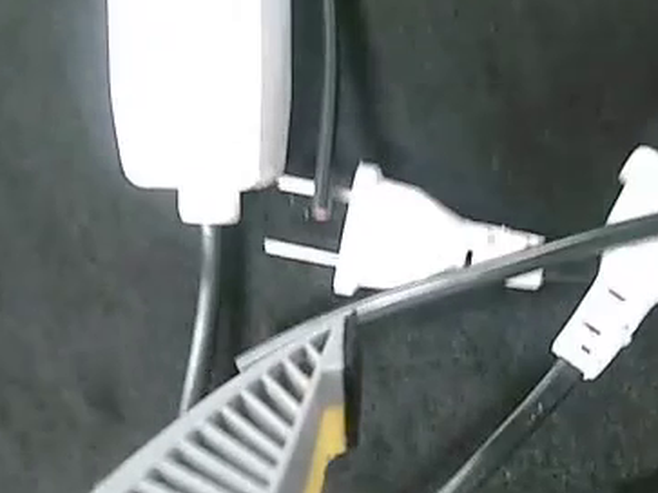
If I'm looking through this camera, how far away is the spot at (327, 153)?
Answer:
Its depth is about 16.3 centimeters.
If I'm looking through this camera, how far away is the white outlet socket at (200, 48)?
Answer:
Its depth is about 14.9 centimeters.
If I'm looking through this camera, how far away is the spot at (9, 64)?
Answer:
Its depth is about 18.0 centimeters.
